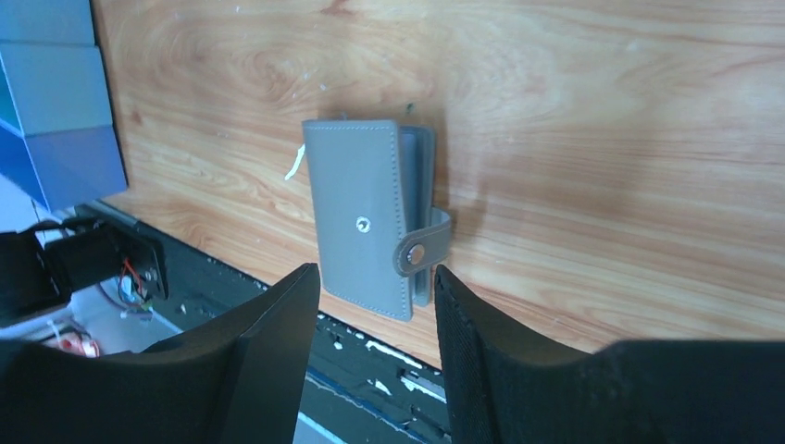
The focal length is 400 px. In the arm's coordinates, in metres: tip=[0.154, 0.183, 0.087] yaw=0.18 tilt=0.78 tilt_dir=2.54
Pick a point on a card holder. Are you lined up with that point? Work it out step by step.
Card holder: pixel (382, 227)
Spot straight below the gripper: (442, 229)
Gap right in the picture ≈ -0.029 m
Gap up in the picture ≈ -0.003 m
Picture right, in the arm's axes = (cos(yaw), sin(yaw)) = (cos(0.18), sin(0.18)) = (0.984, 0.179)
Picture up, in the arm's axes = (-sin(yaw), cos(yaw)) = (-0.179, 0.984)
Move = gap right · picture right + gap up · picture up = -0.029 · (0.984, 0.179) + (-0.003) · (-0.179, 0.984) = (-0.028, -0.008) m
Target = tip + move = (0.154, 0.183) + (-0.028, -0.008) = (0.126, 0.175) m
Length of the move = √((-0.028)² + (-0.008)²) = 0.029 m
Lined up (within 0.02 m)? 0.029 ≥ 0.02, so no
